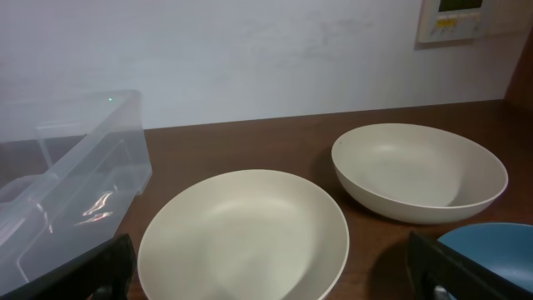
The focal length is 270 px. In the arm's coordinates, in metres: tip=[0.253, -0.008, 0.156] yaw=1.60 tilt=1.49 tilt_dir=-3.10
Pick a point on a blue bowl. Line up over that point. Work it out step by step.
Blue bowl: at (495, 244)
Going straight down, the gripper lands: below the image
Gap right in the image ≈ 0.200 m
Gap up in the image ≈ 0.106 m
Image right, in the arm's axes = (cos(yaw), sin(yaw)) = (cos(1.60), sin(1.60)) = (-0.029, 1.000)
Image up, in the arm's axes = (-sin(yaw), cos(yaw)) = (-1.000, -0.029)
Move = gap right × image right + gap up × image up = 0.200 × (-0.029, 1.000) + 0.106 × (-1.000, -0.029) = (-0.112, 0.197) m
Goal = tip + move = (0.253, -0.008) + (-0.112, 0.197) = (0.141, 0.189) m
Distance to move = √((-0.112)² + 0.197²) = 0.227 m
Already lined up (within 0.02 m)? 0.227 ≥ 0.02, so no
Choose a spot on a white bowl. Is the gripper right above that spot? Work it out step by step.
White bowl: at (246, 241)
Going straight down, the gripper lands: below the image
Gap right in the image ≈ -0.034 m
Gap up in the image ≈ 0.153 m
Image right, in the arm's axes = (cos(yaw), sin(yaw)) = (cos(1.60), sin(1.60)) = (-0.029, 1.000)
Image up, in the arm's axes = (-sin(yaw), cos(yaw)) = (-1.000, -0.029)
Move = gap right × image right + gap up × image up = -0.034 × (-0.029, 1.000) + 0.153 × (-1.000, -0.029) = (-0.152, -0.038) m
Goal = tip + move = (0.253, -0.008) + (-0.152, -0.038) = (0.101, -0.046) m
Distance to move = √((-0.152)² + (-0.038)²) = 0.157 m
Lined up (within 0.02 m)? 0.157 ≥ 0.02, so no
